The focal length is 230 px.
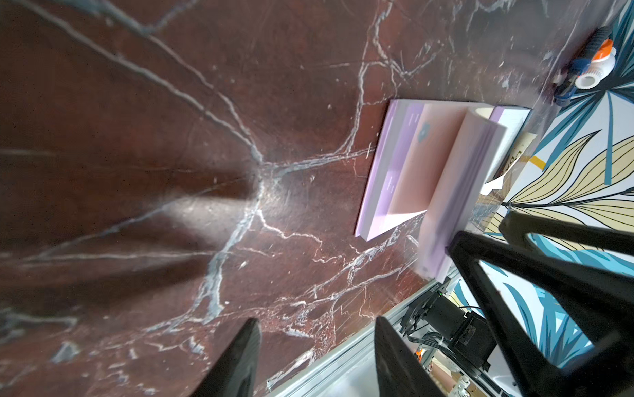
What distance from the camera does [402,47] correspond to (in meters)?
0.117

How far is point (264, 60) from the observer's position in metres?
0.078

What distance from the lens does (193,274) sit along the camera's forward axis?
0.323 ft

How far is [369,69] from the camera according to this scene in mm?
110

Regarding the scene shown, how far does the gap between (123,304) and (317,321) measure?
0.152 m

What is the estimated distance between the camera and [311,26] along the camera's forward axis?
0.083 m

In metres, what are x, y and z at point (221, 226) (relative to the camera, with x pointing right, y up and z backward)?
(-0.041, -0.011, -0.097)

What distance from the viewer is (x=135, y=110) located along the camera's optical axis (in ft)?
0.205

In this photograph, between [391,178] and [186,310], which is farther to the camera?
[391,178]

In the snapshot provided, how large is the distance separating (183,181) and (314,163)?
5.9cm

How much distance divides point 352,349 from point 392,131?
0.283 m

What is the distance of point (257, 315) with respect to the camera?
14.1cm

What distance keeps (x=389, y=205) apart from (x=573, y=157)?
0.681 metres

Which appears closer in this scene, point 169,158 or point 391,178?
point 169,158

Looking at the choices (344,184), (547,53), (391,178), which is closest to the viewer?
(344,184)

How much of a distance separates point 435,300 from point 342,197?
45.2 cm

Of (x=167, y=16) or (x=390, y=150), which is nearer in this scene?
(x=167, y=16)

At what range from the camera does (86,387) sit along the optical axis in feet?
0.296

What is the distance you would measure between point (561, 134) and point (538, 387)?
0.733m

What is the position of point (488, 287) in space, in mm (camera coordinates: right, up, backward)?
(85, -41, -114)

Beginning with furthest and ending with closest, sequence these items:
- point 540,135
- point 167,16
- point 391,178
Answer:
1. point 540,135
2. point 391,178
3. point 167,16

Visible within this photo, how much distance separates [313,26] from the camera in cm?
8.3

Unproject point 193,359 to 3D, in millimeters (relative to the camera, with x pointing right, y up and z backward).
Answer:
(-67, -81, -123)
